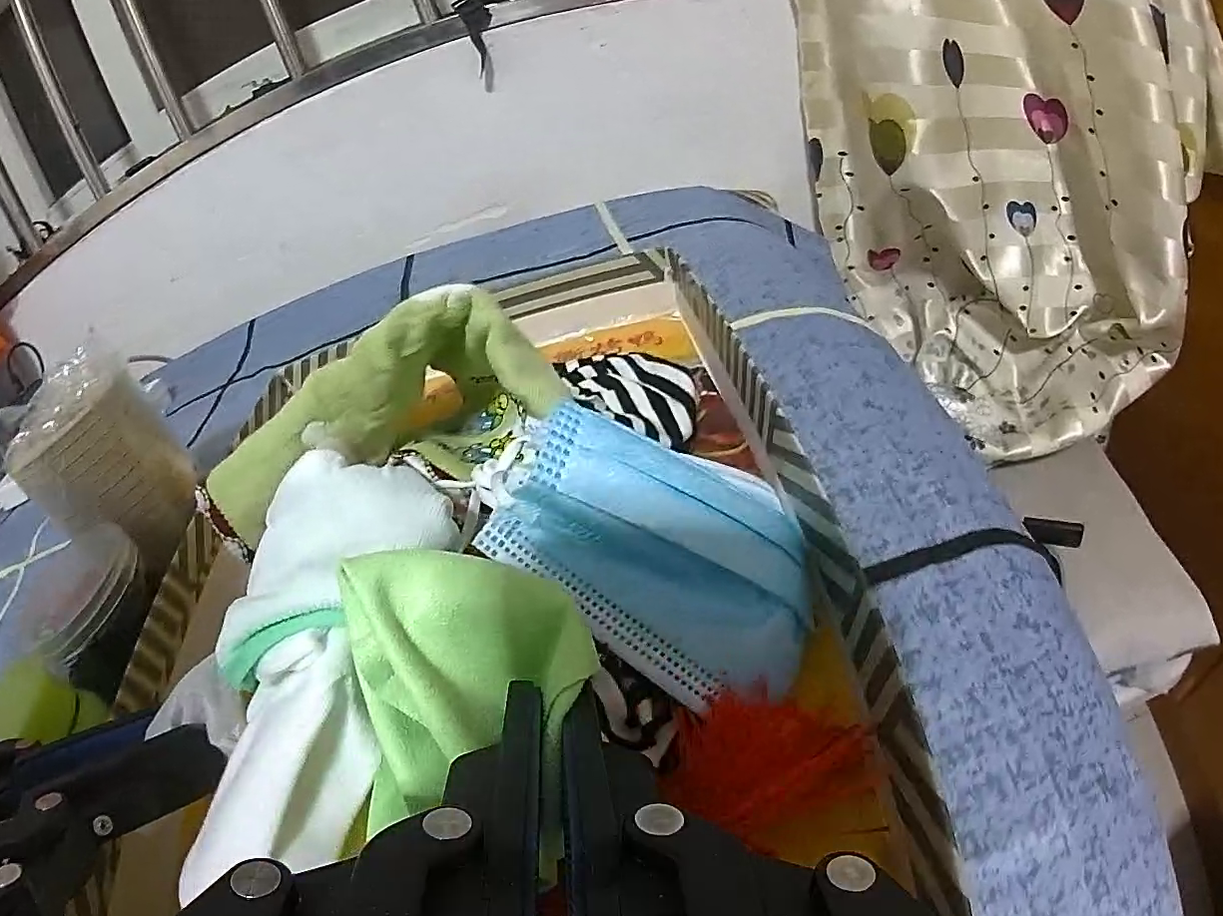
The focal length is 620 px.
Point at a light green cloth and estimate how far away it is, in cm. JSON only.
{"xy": [458, 333], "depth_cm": 18.0}
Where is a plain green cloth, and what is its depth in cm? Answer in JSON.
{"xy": [442, 631], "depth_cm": 11.4}
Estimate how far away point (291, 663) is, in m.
0.124
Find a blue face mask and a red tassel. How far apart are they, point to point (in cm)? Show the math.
Blue face mask: pixel (681, 558), depth ≈ 13.5 cm
Red tassel: pixel (758, 760), depth ≈ 12.4 cm
Gap in the image plane ≈ 4.8 cm
Depth gap = 13.5 − 12.4 = 1.1 cm
Distance = √(gap in the image plane² + depth gap²) = √(4.8² + 1.1²) = 4.9 cm
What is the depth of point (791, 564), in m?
0.143
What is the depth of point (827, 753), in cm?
11.9
